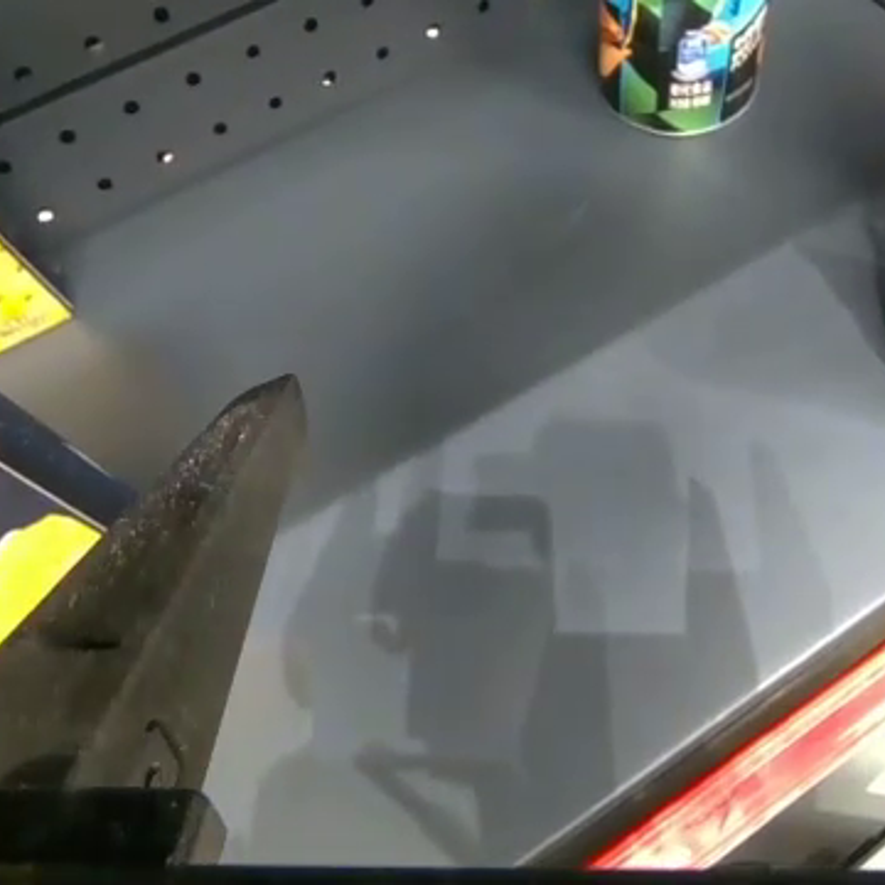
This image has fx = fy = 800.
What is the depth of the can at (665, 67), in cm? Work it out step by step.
Real size ≈ 6.1 cm
Edge pixels: (601, 67), (760, 67)
Size in pixels = 760 - 601 = 159 px
Distance = focal length · real size / size in pixels = 800 · 6.1 / 159 = 30.7 cm
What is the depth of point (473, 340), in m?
0.283
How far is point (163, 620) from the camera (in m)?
0.079
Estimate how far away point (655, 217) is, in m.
0.307
